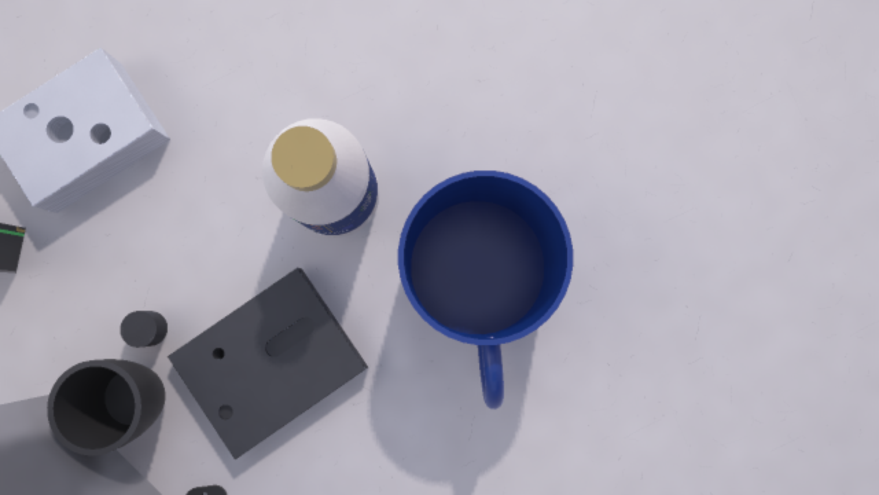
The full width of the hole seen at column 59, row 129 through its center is 1.6cm.
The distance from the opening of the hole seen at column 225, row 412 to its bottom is 0.4cm.
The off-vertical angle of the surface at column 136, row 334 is 90 deg.
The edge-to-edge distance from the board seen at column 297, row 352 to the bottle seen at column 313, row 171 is 2.4cm.
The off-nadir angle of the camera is 5 deg.
